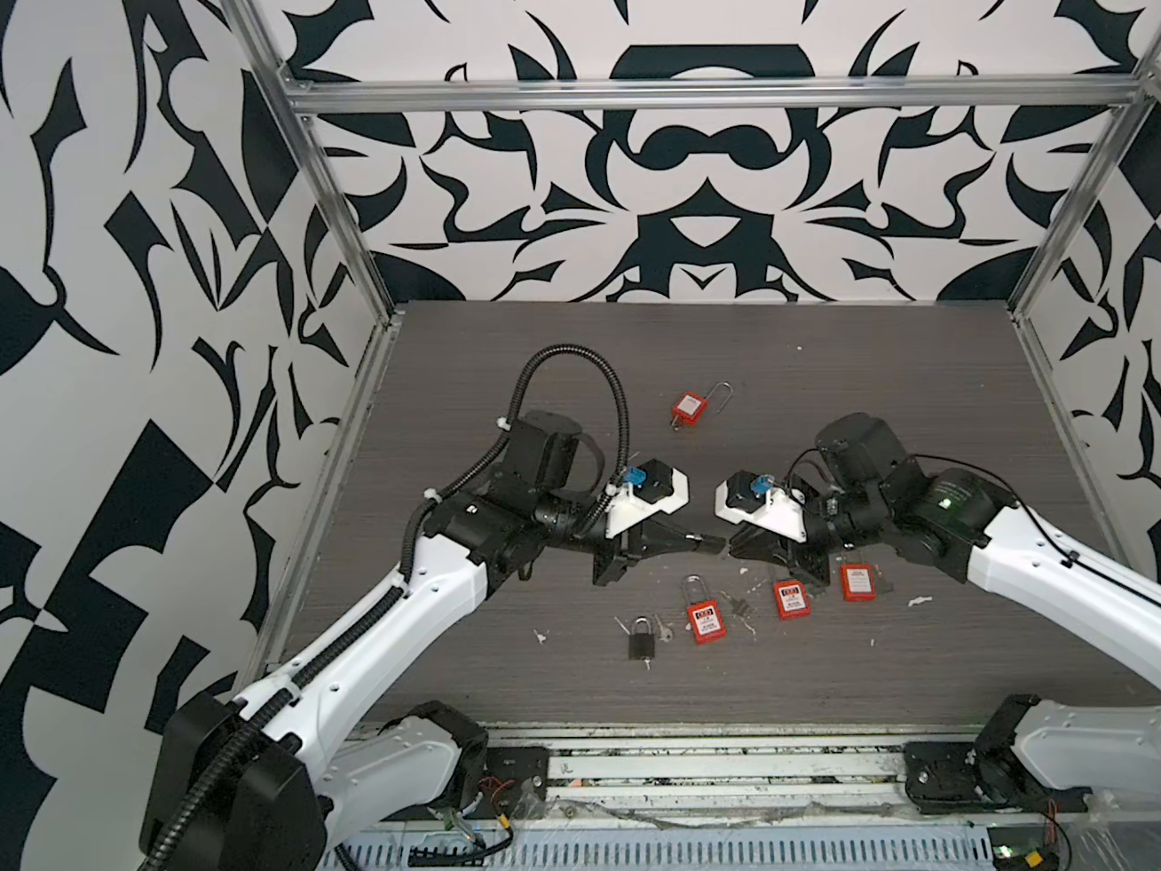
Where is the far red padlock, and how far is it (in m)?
(691, 406), 1.081 m
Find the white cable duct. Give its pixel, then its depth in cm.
(667, 851), 71.5 cm
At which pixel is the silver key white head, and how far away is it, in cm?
(739, 607), 88.4 cm
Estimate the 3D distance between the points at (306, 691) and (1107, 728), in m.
0.617
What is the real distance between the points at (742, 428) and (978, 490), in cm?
52.7
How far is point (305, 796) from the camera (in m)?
0.413
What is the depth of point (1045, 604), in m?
0.506
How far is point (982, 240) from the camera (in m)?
1.211
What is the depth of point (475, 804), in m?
0.732
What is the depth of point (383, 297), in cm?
125.2
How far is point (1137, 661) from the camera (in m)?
0.465
